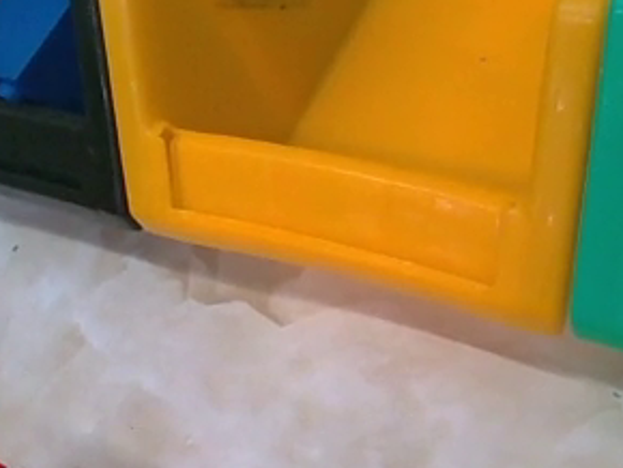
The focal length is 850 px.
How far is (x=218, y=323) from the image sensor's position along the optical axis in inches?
9.68

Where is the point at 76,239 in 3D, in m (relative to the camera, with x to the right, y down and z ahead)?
(-0.074, 0.003, 0.287)

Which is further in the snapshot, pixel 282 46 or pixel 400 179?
pixel 282 46

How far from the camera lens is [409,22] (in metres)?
0.275

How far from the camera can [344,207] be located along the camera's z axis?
0.197 metres

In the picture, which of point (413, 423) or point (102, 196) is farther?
point (102, 196)

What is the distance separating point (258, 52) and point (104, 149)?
0.051 m

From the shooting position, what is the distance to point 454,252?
182 mm

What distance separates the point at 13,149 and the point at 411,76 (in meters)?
0.116

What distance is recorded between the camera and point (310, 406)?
0.219m

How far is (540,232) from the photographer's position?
0.166 meters

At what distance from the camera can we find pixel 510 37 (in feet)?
0.843

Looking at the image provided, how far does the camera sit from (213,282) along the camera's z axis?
255 mm

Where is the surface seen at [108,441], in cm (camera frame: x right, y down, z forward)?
(-5.5, 5.7, 23.9)

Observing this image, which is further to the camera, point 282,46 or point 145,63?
point 282,46

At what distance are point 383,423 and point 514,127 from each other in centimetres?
9.2

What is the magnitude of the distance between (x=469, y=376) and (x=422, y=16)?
125 mm

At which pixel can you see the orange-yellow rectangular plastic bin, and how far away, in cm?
[389, 215], 19.1 cm
